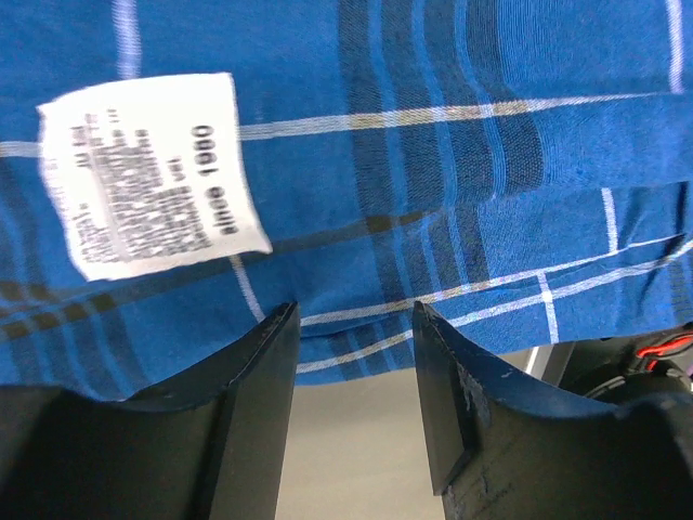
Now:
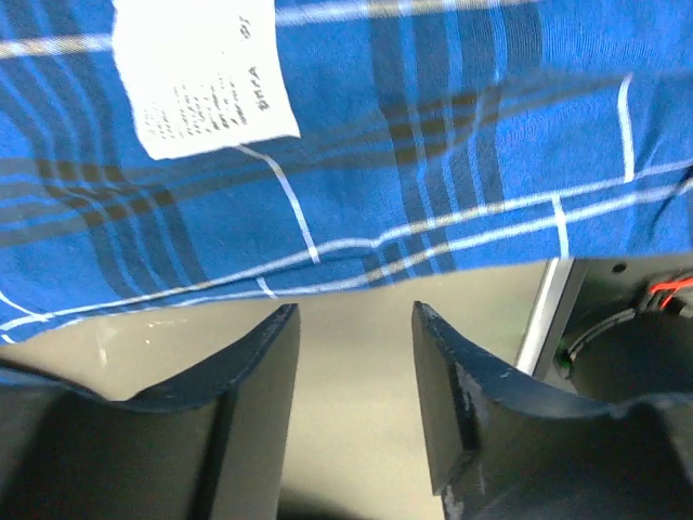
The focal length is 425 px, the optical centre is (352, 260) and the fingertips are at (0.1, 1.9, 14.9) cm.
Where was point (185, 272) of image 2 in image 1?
[129, 385]
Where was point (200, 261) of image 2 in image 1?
[147, 372]
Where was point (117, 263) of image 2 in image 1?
[44, 380]
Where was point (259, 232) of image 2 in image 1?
[213, 335]
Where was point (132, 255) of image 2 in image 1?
[63, 370]
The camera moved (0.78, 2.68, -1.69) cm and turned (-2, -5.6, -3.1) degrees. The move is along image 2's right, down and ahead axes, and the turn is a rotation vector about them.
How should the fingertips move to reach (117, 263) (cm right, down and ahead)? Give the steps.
Match in image 1: (44, 380)
Lens distortion: small
Corrected for the turn = (44, 380) rotated by (2, 5.6, 3.1) degrees = (100, 343)
Parallax in y = 343 − 263 = 80 px
Pixels from centre = 343 − 260 = 83 px
Depth = (focal length × move down − pixels from centre × move ahead) ÷ parallax = (425 × 2.68 − 83 × (-1.69)) ÷ 80 = (1139 − (-140.27)) ÷ 80 = 1279.27 ÷ 80 = 16.0 cm
Right of the camera = (x − centre x) × depth ÷ focal length = (117 − 352) × 16.0 ÷ 425 = -8.8 cm
Down from the camera = (y − centre y) × depth ÷ focal length = (263 − 260) × 16.0 ÷ 425 = 0.1 cm
From the fingertips = (right, down, depth) − fingertips = (-8.8, 0.1, 16.0) − (0.1, 1.9, 14.9) = (-8.9, -1.8, 1.1) cm
Between the fingers? no
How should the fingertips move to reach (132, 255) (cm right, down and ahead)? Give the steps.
Match in image 1: (63, 370)
Lens distortion: small
Corrected for the turn = (63, 370) rotated by (2, 5.6, 3.1) degrees = (117, 335)
Parallax in y = 335 − 255 = 80 px
Pixels from centre = 335 − 260 = 75 px
Depth = (focal length × move down − pixels from centre × move ahead) ÷ parallax = (425 × 2.68 − 75 × (-1.69)) ÷ 80 = (1139 − (-126.75)) ÷ 80 = 1265.75 ÷ 80 = 15.8 cm
Right of the camera = (x − centre x) × depth ÷ focal length = (132 − 352) × 15.8 ÷ 425 = -8.2 cm
Down from the camera = (y − centre y) × depth ÷ focal length = (255 − 260) × 15.8 ÷ 425 = -0.2 cm
From the fingertips = (right, down, depth) − fingertips = (-8.2, -0.2, 15.8) − (0.1, 1.9, 14.9) = (-8.3, -2.1, 0.9) cm
Between the fingers? no
